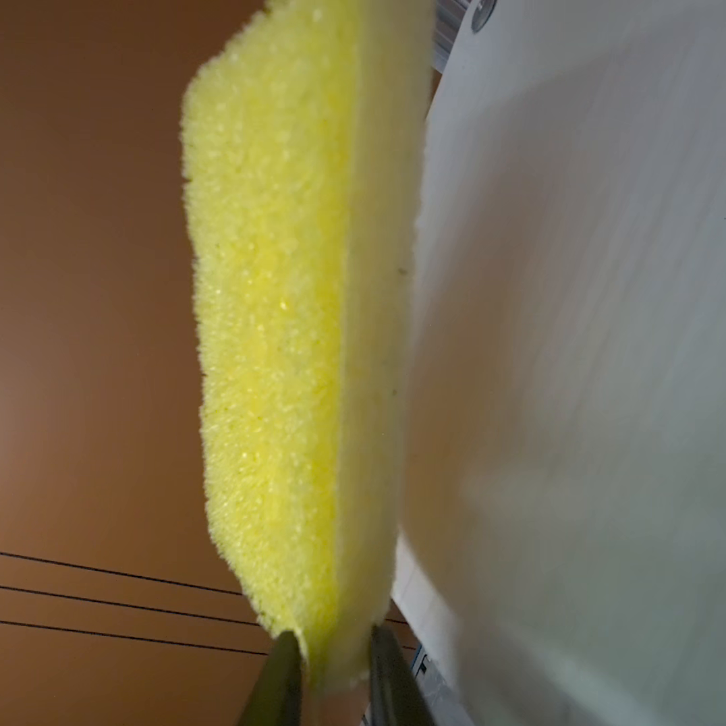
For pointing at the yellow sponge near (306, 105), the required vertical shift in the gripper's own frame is up.
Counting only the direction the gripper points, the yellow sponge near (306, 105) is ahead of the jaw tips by 2 centimeters.
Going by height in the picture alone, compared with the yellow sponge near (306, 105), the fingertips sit lower.
